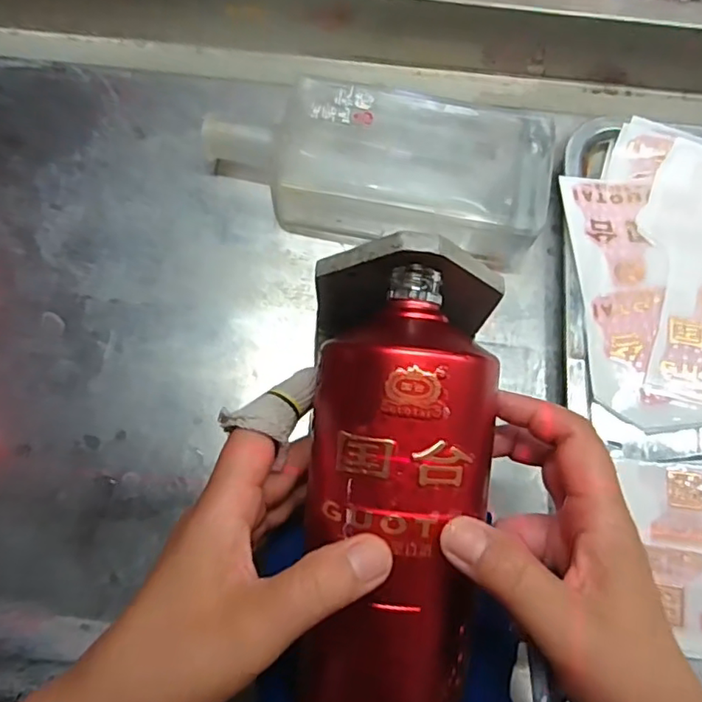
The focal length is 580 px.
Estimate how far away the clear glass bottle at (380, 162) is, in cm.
38.3
